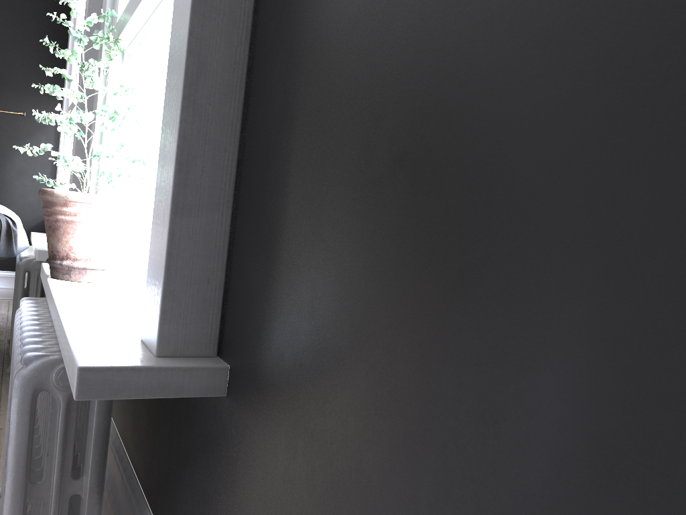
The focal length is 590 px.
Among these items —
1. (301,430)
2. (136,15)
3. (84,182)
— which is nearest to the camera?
(301,430)

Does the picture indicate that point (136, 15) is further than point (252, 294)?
Yes

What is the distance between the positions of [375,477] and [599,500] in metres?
0.33

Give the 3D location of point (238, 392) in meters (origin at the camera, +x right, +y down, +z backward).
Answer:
(-0.21, 0.25, -1.20)

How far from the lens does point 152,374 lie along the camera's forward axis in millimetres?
1182

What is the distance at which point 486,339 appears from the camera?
591 millimetres

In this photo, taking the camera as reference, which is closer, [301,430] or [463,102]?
[463,102]

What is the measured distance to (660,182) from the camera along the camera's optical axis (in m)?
0.44

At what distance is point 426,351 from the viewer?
0.67 meters

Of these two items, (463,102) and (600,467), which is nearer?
(600,467)

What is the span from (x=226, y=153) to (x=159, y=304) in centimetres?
35

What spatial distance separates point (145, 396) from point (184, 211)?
1.27ft

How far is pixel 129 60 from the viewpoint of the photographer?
2495 millimetres

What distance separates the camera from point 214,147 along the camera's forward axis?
4.15ft

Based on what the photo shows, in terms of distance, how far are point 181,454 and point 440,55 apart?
1228 millimetres

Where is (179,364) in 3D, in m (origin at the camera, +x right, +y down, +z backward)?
(-0.34, 0.19, -1.22)

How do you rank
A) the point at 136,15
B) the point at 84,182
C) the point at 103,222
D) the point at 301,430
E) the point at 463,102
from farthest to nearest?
the point at 84,182 → the point at 103,222 → the point at 136,15 → the point at 301,430 → the point at 463,102

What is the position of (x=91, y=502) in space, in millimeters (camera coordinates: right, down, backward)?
(-689, 638, -1626)

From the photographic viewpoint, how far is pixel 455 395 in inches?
24.6

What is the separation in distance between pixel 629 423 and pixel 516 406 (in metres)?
0.11

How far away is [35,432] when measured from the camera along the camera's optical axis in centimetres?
196

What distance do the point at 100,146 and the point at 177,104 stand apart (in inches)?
45.9

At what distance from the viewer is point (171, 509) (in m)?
1.58
